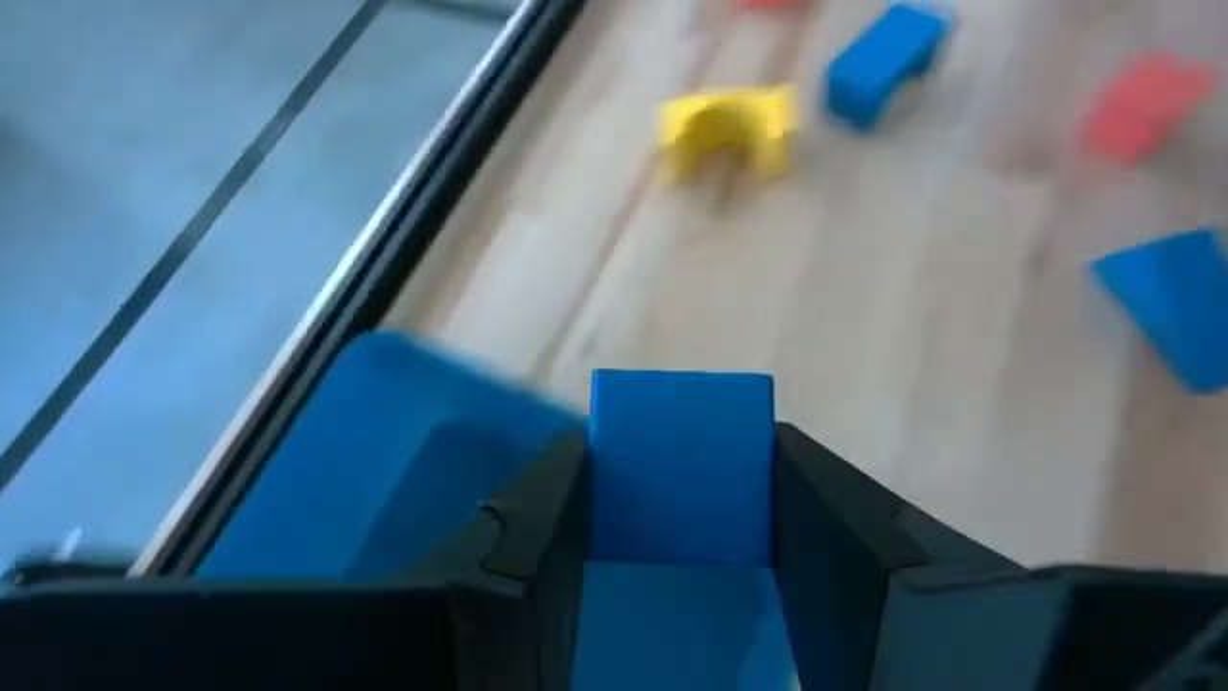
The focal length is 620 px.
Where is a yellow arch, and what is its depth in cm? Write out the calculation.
Location: (743, 118)
Endpoints: (660, 136), (792, 130)
Size in the image = sqrt((792 - 660)^2 + (136 - 130)^2) = 132 px
Actual size: about 6.3 cm
Depth = focal length * actual size / size in the image = 620 * 6.3 / 132 = 29.6 cm
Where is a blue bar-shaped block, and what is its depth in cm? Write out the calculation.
Location: (889, 56)
Endpoints: (860, 37), (905, 80)
Size in the image = sqrt((905 - 860)^2 + (80 - 37)^2) = 62 px
Actual size: about 3.0 cm
Depth = focal length * actual size / size in the image = 620 * 3.0 / 62 = 30.0 cm
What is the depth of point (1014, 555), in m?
0.230
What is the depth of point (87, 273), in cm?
158.9
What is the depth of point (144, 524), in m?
1.266
